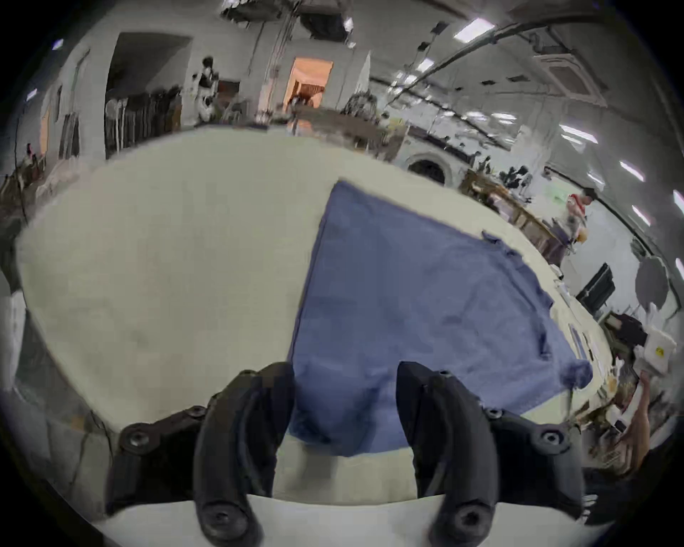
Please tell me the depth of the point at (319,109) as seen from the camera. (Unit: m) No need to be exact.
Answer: 1.18
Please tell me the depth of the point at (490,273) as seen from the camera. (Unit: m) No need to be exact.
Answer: 0.36
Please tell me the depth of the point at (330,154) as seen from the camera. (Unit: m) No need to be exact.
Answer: 0.67
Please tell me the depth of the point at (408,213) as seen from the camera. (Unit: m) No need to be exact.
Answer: 0.38
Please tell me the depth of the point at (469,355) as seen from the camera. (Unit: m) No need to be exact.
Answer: 0.21
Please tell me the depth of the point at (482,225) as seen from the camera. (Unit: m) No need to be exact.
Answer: 0.68
